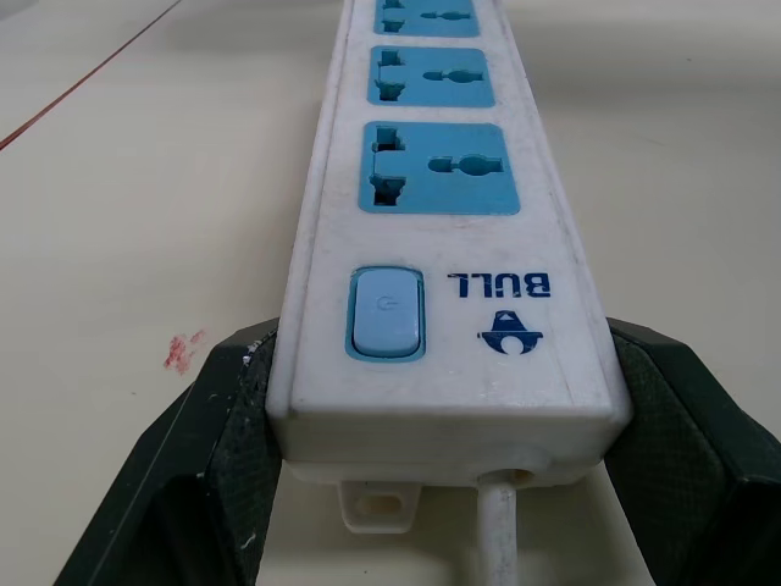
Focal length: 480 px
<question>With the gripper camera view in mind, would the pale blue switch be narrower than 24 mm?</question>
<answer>yes</answer>
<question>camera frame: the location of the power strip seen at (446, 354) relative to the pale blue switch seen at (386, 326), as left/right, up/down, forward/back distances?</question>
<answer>9 mm right / 4 mm down / 2 mm back</answer>
